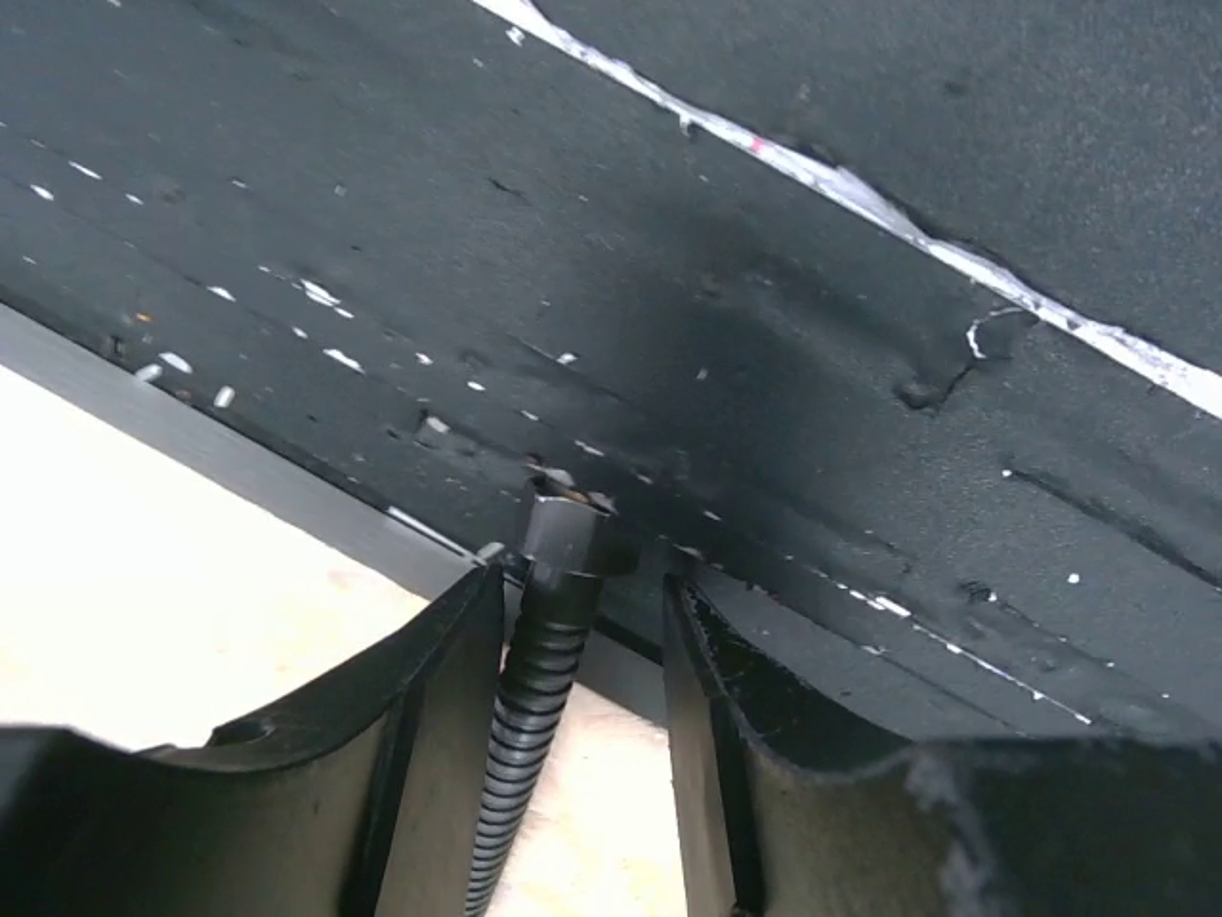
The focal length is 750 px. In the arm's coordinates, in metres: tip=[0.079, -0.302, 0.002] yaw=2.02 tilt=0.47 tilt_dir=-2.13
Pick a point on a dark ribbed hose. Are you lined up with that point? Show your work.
Dark ribbed hose: pixel (558, 600)
Going straight down, the gripper lands at: (582, 587)
Offset right in the picture ≈ 0.000 m
Offset up in the picture ≈ 0.007 m
Picture right, in the arm's axes = (cos(yaw), sin(yaw)) = (cos(2.02), sin(2.02)) = (-0.434, 0.901)
Picture up, in the arm's axes = (-sin(yaw), cos(yaw)) = (-0.901, -0.434)
Move = offset right × picture right + offset up × picture up = 0.000 × (-0.434, 0.901) + 0.007 × (-0.901, -0.434) = (-0.006, -0.003) m
Target = tip + move = (0.079, -0.302) + (-0.006, -0.003) = (0.073, -0.305) m
Length of the move = √((-0.006)² + (-0.003)²) = 0.007 m
Lined up (within 0.02 m)? 0.007 < 0.02, so yes
